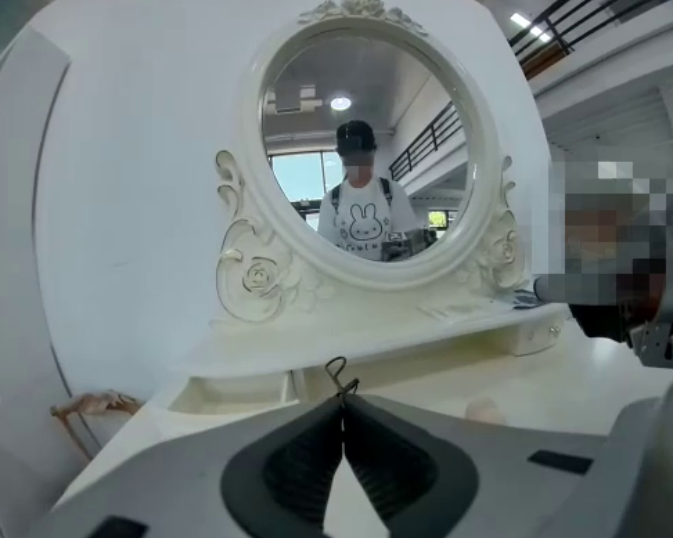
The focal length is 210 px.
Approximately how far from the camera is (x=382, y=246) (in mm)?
395

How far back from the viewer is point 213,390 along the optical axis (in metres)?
0.241

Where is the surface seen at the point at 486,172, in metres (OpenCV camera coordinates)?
(0.316, -0.212, 0.371)

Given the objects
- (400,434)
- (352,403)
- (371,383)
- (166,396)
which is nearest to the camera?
(400,434)

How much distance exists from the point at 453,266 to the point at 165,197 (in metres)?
0.576

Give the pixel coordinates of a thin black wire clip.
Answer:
(334,372)

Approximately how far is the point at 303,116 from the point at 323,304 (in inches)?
15.11

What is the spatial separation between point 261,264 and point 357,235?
18.4 centimetres

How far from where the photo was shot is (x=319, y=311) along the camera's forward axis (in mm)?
364

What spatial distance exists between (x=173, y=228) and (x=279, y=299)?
0.819 feet

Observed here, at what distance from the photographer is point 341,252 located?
348 mm

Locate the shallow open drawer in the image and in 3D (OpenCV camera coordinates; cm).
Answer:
[236, 392], at (-14.1, 16.9, 24.5)

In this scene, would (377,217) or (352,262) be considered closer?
(352,262)

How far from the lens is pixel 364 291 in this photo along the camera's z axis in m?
0.368

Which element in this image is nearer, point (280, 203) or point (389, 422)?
point (389, 422)

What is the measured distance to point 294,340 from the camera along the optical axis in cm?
29.8

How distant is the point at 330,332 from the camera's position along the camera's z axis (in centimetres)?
31.7

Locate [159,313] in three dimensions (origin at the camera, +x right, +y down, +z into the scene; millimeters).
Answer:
(-369, 85, 354)

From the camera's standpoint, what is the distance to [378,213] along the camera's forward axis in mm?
402
